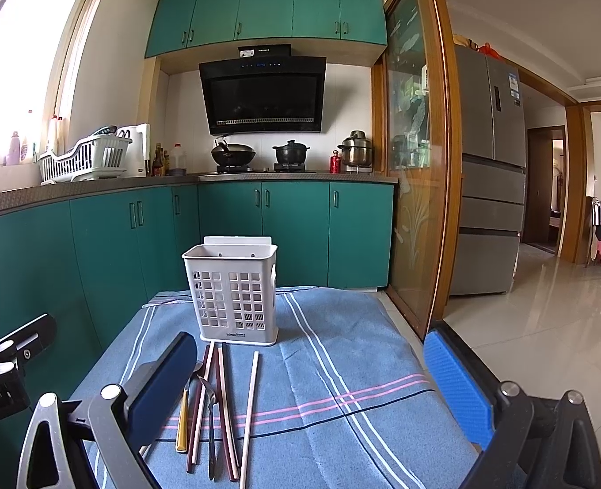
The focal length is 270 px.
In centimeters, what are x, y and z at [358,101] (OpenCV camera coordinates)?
(46.3, -118.6, 199.8)

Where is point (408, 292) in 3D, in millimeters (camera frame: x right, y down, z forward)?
(619, 275, 1467)

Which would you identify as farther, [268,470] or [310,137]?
[310,137]

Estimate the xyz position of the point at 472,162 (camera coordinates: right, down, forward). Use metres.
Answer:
(1.096, -0.544, 1.444)

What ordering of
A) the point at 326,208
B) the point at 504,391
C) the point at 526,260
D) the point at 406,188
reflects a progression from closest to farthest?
1. the point at 504,391
2. the point at 406,188
3. the point at 326,208
4. the point at 526,260

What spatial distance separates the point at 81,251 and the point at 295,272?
131.8 centimetres

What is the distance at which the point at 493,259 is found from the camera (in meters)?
1.58

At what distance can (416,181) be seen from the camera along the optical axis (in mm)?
1385

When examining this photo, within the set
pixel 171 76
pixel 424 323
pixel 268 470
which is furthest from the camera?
pixel 171 76

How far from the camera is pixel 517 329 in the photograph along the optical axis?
119.3cm

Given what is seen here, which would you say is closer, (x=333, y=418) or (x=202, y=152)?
(x=333, y=418)

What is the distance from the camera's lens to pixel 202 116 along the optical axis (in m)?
1.96

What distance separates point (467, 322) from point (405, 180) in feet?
3.08

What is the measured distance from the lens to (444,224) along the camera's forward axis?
1084mm

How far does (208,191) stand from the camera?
162.4cm

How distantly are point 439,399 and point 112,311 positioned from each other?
0.96m

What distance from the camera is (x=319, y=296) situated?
1.908 feet

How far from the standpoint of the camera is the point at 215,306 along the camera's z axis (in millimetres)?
413

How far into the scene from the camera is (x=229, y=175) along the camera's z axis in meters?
1.59

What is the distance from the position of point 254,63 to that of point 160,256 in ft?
4.58

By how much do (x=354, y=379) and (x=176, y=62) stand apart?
2.34 meters

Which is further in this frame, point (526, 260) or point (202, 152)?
point (526, 260)

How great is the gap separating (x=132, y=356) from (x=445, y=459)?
468mm
